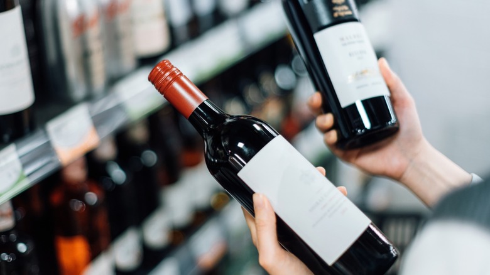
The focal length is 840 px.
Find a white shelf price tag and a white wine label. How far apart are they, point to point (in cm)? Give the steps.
White shelf price tag: at (73, 134), depth ≈ 92.5 cm
White wine label: at (304, 199), depth ≈ 80.9 cm
Gap in the image plane ≈ 25.5 cm
Depth gap = 92.5 - 80.9 = 11.6 cm
Distance = √(gap in the image plane² + depth gap²) = √(25.5² + 11.6²) = 28.0 cm
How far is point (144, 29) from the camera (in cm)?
110.7
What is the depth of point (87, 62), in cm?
100.2
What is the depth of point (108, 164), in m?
1.185
